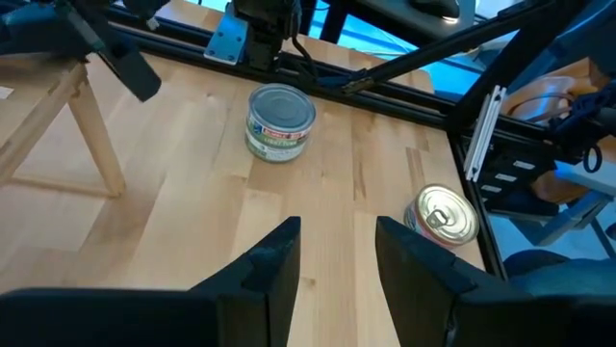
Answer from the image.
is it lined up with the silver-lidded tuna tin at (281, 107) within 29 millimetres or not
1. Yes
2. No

2

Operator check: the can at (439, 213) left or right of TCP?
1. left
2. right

2

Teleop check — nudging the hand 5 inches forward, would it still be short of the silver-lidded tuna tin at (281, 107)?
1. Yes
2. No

1

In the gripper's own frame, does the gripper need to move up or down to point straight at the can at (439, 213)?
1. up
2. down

2

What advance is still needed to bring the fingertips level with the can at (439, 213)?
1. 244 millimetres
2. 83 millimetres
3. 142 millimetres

1

